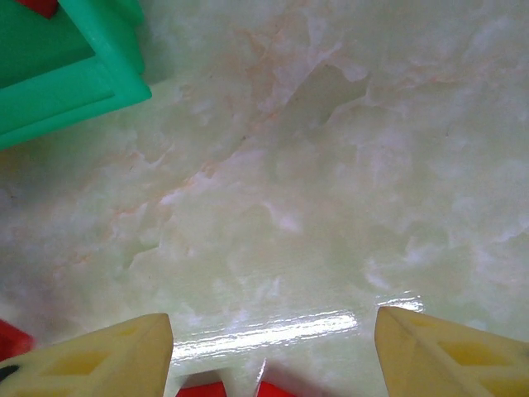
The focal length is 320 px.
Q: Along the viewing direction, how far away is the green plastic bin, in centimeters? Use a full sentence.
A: The distance between the lens and the green plastic bin is 15.5 centimetres.
